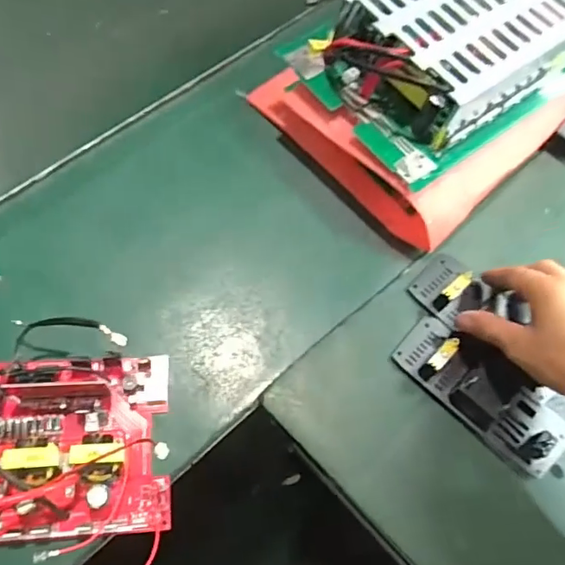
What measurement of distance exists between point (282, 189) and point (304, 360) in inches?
6.93

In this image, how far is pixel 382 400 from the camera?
1.359 ft

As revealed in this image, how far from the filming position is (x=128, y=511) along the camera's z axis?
350mm

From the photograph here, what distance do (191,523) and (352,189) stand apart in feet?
2.457

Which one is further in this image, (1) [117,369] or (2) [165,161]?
(2) [165,161]

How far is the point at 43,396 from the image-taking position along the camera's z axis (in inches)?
14.46

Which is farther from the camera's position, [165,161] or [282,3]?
[282,3]

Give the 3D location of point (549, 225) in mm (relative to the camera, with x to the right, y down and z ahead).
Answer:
(251, -52, 517)

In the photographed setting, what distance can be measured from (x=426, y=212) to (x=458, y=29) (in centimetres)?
14.6

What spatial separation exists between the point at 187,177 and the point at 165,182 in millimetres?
22

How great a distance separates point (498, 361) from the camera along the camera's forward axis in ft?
1.352

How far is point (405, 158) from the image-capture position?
446mm

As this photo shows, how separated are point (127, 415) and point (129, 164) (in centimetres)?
23.9

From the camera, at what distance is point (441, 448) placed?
1.305 feet

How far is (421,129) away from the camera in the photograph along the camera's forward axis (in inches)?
18.01

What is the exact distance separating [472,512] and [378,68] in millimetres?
357

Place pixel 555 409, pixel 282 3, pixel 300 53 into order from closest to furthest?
pixel 555 409 → pixel 300 53 → pixel 282 3

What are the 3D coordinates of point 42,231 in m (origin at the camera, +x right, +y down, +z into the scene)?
(-0.209, -0.044, 0.438)

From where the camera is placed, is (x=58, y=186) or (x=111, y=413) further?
(x=58, y=186)

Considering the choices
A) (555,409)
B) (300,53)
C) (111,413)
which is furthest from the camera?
(300,53)

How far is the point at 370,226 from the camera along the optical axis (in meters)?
0.490

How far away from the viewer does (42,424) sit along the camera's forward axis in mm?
352

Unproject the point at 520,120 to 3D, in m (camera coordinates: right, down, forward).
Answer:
(0.206, -0.139, 0.482)
